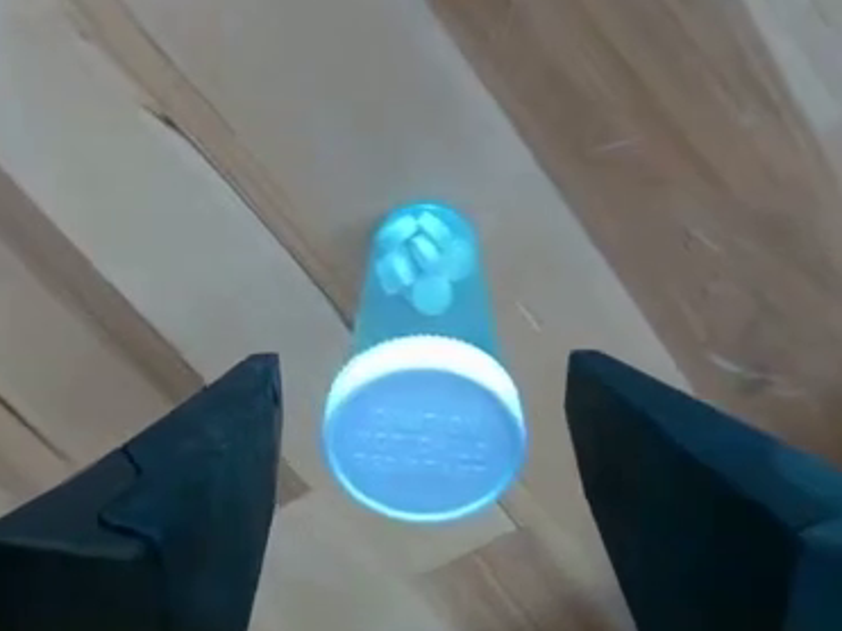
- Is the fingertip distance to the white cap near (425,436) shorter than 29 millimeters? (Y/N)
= Y
